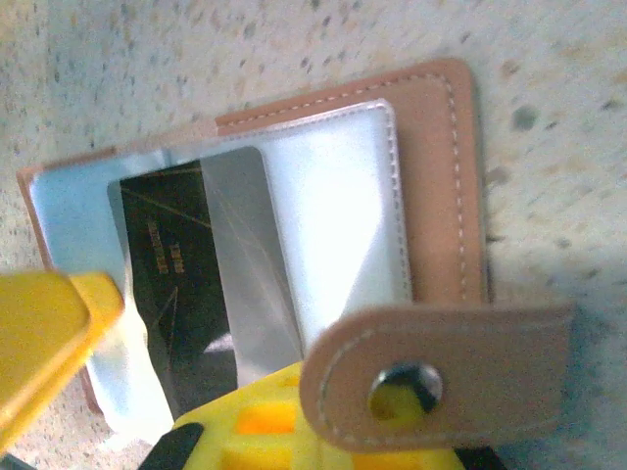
Please tell me the depth of point 40,68 as seen from the camera. I need it in mm. 133
Estimate, in the real 3D scene, the distance from point 297,81 to point 160,311. I need it in mm. 80
Between point 297,81 and point 195,240, which is further from where the shot was taken? point 195,240
How far does the camera sit from point 103,310? I need it in mm. 122
Is point 398,257 set back farther from the camera than point 121,312? Write 1 for yes and 0 for no. 0
What's the distance from my viewpoint to point 160,311? I need it in mm. 118
